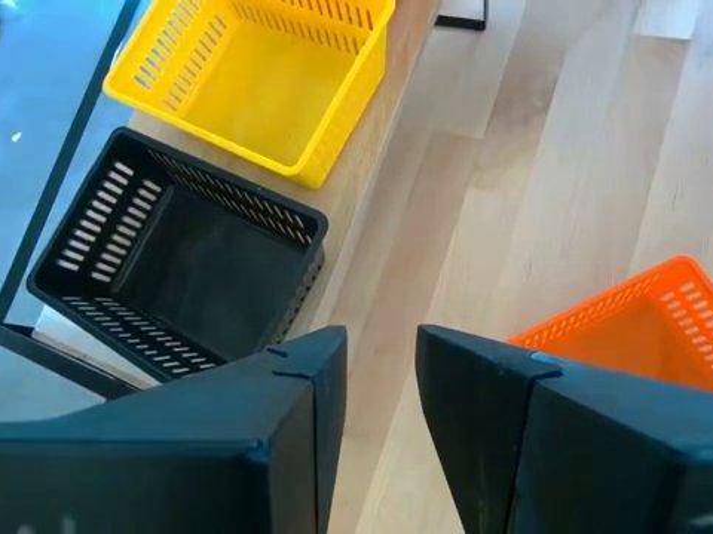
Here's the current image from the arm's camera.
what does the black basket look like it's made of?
Looks like plastic
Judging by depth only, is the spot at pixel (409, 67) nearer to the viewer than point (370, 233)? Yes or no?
Yes
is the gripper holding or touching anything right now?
It doesn't look like it's holding anything; there's an empty gap between the jaws.
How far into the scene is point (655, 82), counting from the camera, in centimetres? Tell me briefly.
Somewhere near 42 centimetres.
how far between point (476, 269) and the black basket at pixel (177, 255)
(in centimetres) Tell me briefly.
~24 centimetres
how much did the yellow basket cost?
Can't tell the price of the yellow basket from the photo.
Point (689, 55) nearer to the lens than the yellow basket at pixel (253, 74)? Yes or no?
No
